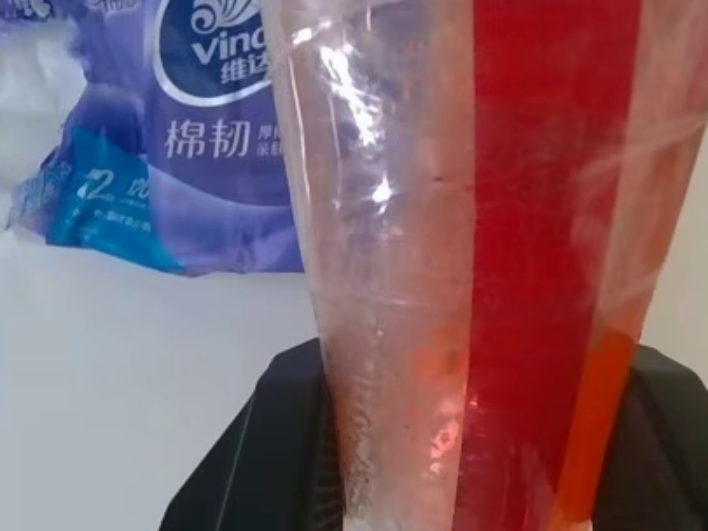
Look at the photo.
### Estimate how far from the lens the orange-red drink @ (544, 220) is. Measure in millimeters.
62 mm

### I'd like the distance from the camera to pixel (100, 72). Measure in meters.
0.460 m

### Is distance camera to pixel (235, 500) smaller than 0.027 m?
no

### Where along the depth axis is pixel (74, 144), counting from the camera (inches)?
19.3 in

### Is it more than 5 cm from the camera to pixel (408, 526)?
yes

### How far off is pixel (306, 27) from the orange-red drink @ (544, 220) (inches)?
1.1 in

